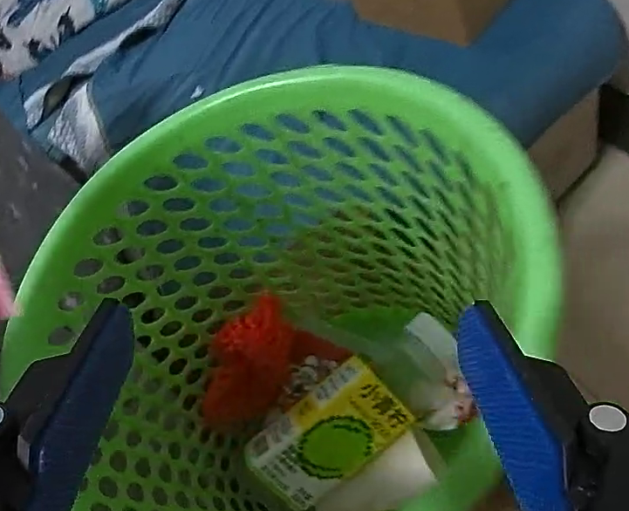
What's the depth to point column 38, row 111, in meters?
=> approx. 1.119 m
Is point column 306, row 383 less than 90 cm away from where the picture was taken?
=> yes
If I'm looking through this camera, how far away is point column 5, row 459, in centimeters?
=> approx. 7.2 cm
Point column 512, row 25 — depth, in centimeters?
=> approx. 64.6 cm
